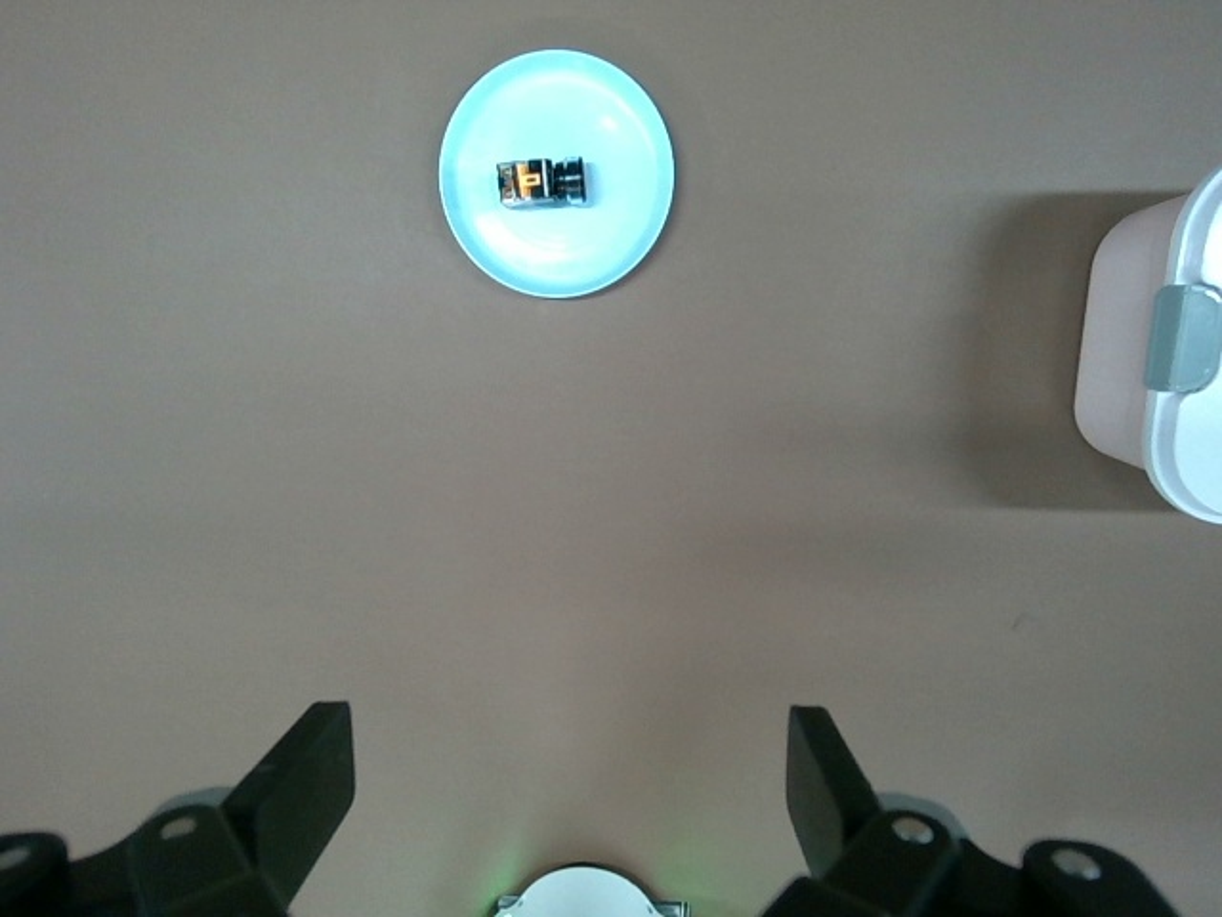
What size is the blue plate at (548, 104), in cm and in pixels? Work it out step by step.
Physical size ≈ 18.6 cm
Edges: (556, 50), (556, 297)
Apparent size = 297 − 50 = 247 px
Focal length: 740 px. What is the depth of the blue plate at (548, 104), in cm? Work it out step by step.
Depth = focal length × physical size ÷ apparent size = 740 × 18.6 ÷ 247 = 55.7 cm
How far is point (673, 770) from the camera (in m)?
0.69
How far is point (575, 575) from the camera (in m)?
0.66
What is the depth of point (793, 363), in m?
0.62
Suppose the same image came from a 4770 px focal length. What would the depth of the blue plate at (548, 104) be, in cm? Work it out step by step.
Depth = focal length × physical size ÷ apparent size = 4770 × 18.6 ÷ 247 = 359.2 cm
